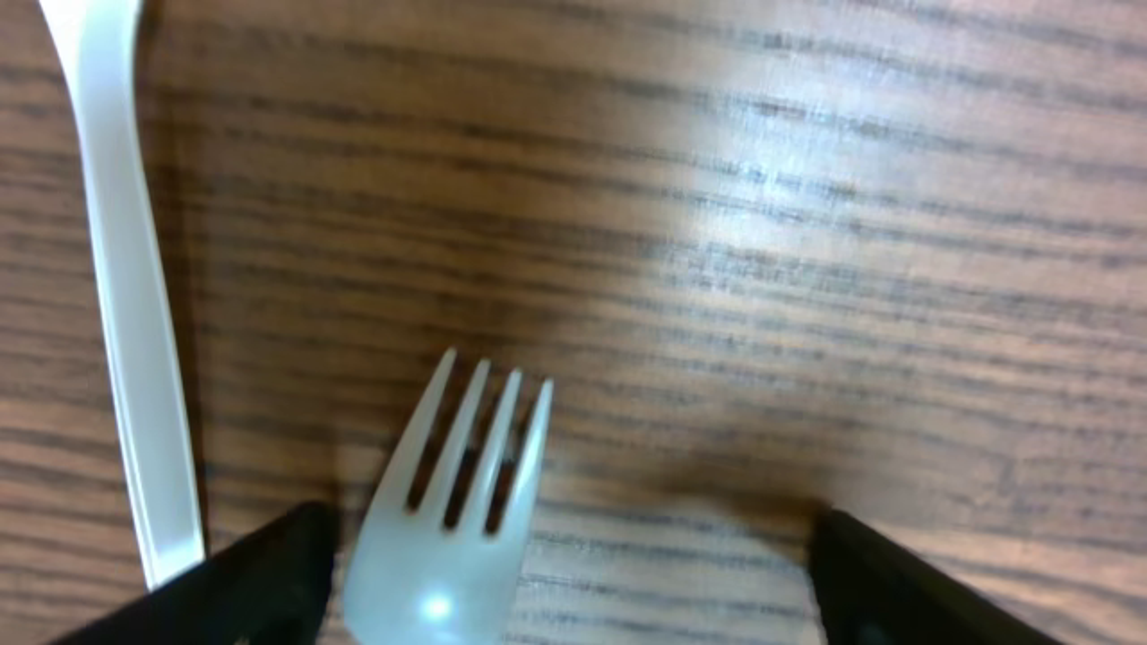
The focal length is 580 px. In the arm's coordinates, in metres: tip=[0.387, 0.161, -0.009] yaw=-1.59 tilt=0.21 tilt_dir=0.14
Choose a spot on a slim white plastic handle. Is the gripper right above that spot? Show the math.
Slim white plastic handle: pixel (135, 325)
Going straight down, the gripper lands at: (570, 519)
Error right in the picture ≈ -0.069 m
Error up in the picture ≈ 0.033 m
Picture right, in the arm's axes = (cos(yaw), sin(yaw)) = (cos(-1.59), sin(-1.59)) = (-0.019, -1.000)
Picture up, in the arm's axes = (-sin(yaw), cos(yaw)) = (1.000, -0.019)
Move = error right * picture right + error up * picture up = -0.069 * (-0.019, -1.000) + 0.033 * (1.000, -0.019) = (0.034, 0.068) m
New position = tip + move = (0.387, 0.161) + (0.034, 0.068) = (0.421, 0.229) m
Distance to move = sqrt(0.034^2 + 0.068^2) = 0.076 m
Lined up (within 0.02 m)? 0.076 >= 0.02, so no
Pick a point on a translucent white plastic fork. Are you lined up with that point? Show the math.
Translucent white plastic fork: pixel (439, 522)
Going straight down, the gripper lands at: (570, 519)
Error right in the picture ≈ -0.021 m
Error up in the picture ≈ 0.002 m
Picture right, in the arm's axes = (cos(yaw), sin(yaw)) = (cos(-1.59), sin(-1.59)) = (-0.019, -1.000)
Picture up, in the arm's axes = (-sin(yaw), cos(yaw)) = (1.000, -0.019)
Move = error right * picture right + error up * picture up = -0.021 * (-0.019, -1.000) + 0.002 * (1.000, -0.019) = (0.002, 0.021) m
New position = tip + move = (0.387, 0.161) + (0.002, 0.021) = (0.389, 0.182) m
Distance to move = sqrt(0.002^2 + 0.021^2) = 0.021 m
Lined up (within 0.02 m)? 0.021 >= 0.02, so no
